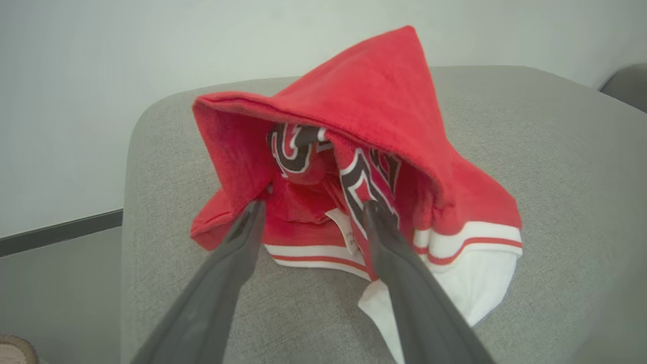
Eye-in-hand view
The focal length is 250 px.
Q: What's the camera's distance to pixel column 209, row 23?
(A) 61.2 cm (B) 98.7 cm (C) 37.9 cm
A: C
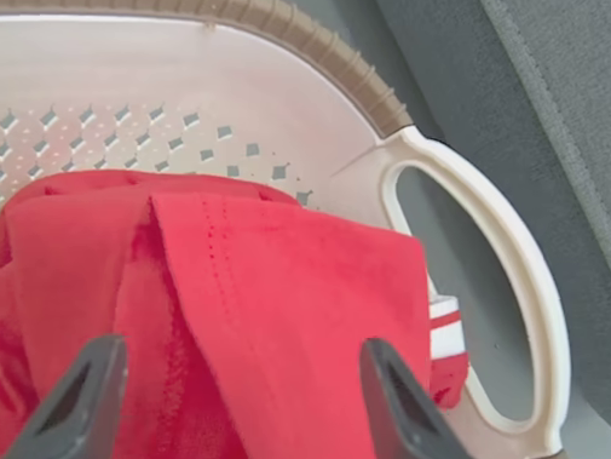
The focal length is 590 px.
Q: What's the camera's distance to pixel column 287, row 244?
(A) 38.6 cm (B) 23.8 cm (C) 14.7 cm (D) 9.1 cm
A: C
